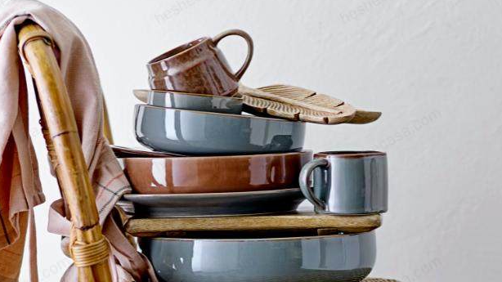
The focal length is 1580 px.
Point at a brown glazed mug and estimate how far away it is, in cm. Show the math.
Location: (198, 67)
Edge pixels: (149, 76), (251, 56)
Size in pixels = √((251 − 149)² + (76 − 56)²) = 104 px
Actual size ≈ 12.7 cm
Distance = focal length × actual size ÷ size in pixels = 1580 × 12.7 ÷ 104 = 192.9 cm
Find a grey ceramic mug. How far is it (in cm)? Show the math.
Location: (347, 182)
Edge pixels: (298, 181), (387, 183)
Size in pixels = √((387 − 298)² + (183 − 181)²) = 89 px
Actual size ≈ 10.5 cm
Distance = focal length × actual size ÷ size in pixels = 1580 × 10.5 ÷ 89 = 186.4 cm
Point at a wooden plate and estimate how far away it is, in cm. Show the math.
Location: (302, 105)
Edge pixels: (239, 94), (378, 117)
Size in pixels = √((378 − 239)² + (117 − 94)²) = 141 px
Actual size ≈ 17.7 cm
Distance = focal length × actual size ÷ size in pixels = 1580 × 17.7 ÷ 141 = 198.3 cm
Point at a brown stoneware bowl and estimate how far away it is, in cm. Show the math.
Location: (215, 172)
Edge pixels: (128, 176), (310, 158)
Size in pixels = √((310 − 128)² + (176 − 158)²) = 183 px
Actual size ≈ 22.0 cm
Distance = focal length × actual size ÷ size in pixels = 1580 × 22.0 ÷ 183 = 189.9 cm
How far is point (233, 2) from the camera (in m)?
2.273
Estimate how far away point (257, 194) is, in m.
1.904
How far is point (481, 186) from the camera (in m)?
2.304
